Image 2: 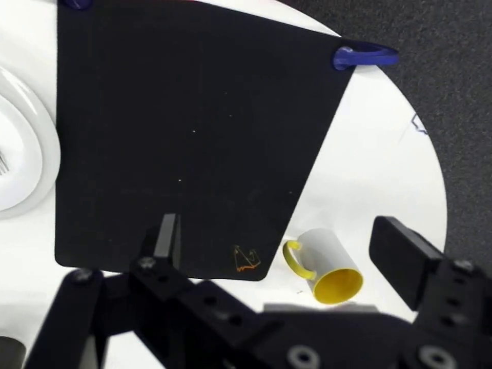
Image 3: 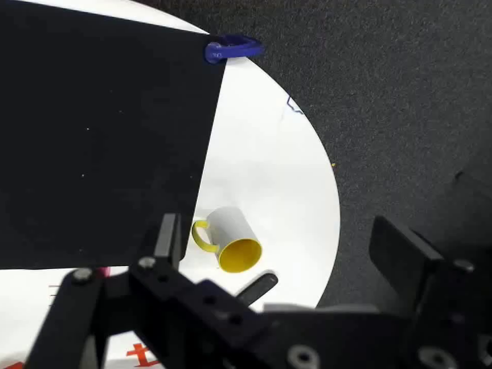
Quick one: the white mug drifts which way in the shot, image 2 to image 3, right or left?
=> Left
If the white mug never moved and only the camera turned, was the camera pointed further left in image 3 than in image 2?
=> No
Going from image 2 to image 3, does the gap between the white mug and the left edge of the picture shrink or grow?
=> Shrink
